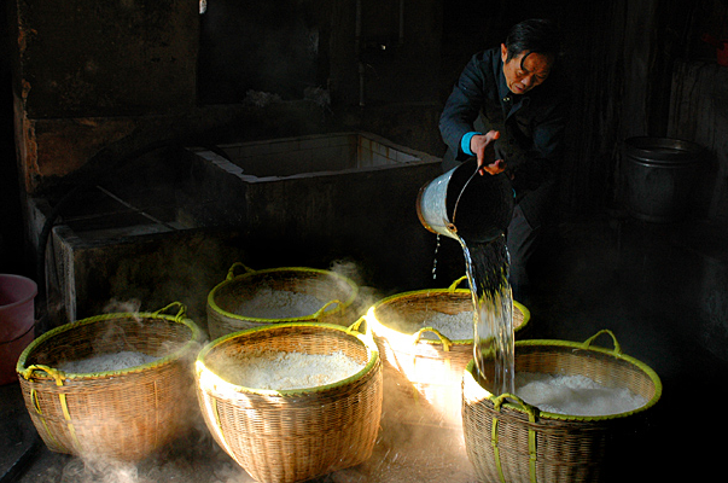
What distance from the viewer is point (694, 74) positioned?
6.76 meters

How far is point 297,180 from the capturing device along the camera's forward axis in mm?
5120

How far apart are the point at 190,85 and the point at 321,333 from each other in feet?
9.17

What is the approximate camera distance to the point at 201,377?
3.60 metres

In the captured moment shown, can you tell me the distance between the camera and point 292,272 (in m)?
5.03

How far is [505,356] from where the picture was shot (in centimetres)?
387

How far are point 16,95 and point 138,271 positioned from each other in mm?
2149

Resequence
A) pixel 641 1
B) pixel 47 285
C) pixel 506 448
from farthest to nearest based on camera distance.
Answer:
1. pixel 641 1
2. pixel 47 285
3. pixel 506 448

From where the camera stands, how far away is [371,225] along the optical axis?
18.1 ft

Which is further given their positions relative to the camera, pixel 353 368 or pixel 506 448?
pixel 353 368

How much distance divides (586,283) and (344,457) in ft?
12.0

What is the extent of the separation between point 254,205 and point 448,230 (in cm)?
164

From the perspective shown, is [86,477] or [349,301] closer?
[86,477]

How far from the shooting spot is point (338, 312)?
4.48 meters

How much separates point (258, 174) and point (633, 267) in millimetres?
3448

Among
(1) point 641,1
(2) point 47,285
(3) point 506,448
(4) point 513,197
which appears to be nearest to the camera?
(3) point 506,448

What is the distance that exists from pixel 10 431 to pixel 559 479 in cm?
307

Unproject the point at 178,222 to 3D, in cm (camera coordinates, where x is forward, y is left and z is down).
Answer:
(610, 152, -15)

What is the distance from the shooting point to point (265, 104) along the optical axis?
6.27 m

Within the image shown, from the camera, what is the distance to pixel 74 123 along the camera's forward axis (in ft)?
18.5

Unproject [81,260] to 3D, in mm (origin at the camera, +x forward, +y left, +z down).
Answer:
(4605, 1749, 116)

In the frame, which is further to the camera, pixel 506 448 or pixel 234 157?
pixel 234 157

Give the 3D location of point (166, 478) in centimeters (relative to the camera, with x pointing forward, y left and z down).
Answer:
(382, 101, 121)
